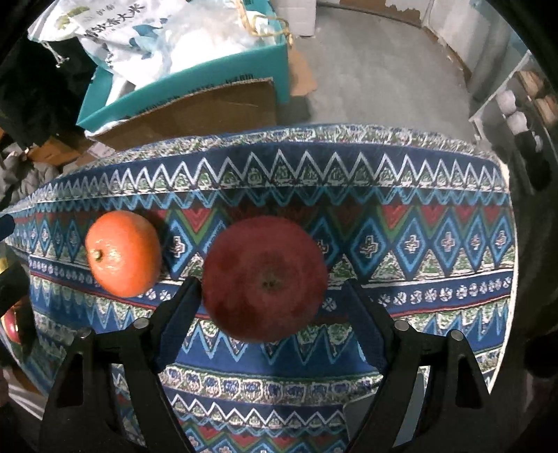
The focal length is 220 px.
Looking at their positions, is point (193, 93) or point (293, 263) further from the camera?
point (193, 93)

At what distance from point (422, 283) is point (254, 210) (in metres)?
0.141

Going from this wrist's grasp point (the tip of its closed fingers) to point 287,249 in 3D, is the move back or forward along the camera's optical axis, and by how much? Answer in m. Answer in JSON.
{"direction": "back", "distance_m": 0.033}

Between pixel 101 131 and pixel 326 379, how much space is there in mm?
443

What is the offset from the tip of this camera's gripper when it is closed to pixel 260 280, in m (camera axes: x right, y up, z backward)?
(-0.005, 0.013, 0.037)

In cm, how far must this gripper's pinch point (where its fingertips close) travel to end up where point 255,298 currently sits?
3.9

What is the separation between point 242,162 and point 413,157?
0.123 meters

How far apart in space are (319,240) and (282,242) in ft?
0.182

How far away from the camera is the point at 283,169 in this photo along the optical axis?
13.7 centimetres

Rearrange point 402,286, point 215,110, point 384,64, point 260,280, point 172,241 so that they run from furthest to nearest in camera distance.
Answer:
1. point 384,64
2. point 215,110
3. point 172,241
4. point 402,286
5. point 260,280

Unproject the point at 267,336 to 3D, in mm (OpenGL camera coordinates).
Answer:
(-1, -55, -96)

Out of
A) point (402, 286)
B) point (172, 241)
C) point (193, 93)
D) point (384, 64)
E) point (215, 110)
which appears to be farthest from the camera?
point (384, 64)

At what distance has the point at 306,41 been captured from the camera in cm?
64.3

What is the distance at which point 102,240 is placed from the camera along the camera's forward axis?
107 mm

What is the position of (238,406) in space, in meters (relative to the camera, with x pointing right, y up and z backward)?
(-0.027, -0.156, -0.135)

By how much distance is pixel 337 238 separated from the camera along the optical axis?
0.145 meters

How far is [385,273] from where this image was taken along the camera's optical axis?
0.139 metres

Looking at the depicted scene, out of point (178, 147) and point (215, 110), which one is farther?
point (215, 110)

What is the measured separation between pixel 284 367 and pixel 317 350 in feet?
0.095

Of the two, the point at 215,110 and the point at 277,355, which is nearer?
the point at 277,355

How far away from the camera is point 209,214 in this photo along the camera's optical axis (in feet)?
0.491

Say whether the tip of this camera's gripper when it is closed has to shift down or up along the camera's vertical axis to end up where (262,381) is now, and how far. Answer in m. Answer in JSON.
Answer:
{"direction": "down", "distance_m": 0.088}

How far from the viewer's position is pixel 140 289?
0.408 feet

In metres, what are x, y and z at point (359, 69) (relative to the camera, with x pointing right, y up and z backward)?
(0.336, 0.584, -0.598)

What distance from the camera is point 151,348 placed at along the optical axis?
61mm

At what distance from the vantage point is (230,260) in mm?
96

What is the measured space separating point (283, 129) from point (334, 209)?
0.067 meters
